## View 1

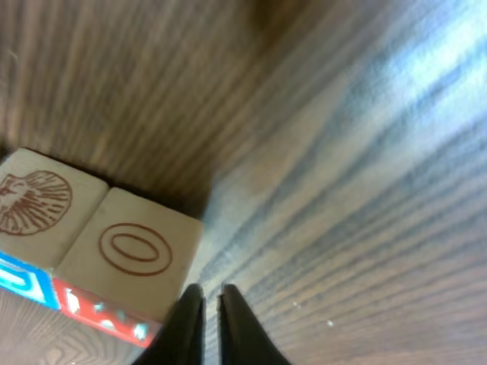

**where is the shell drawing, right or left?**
left

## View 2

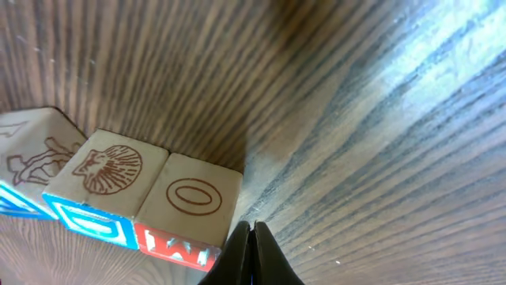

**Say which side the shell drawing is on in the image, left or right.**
left

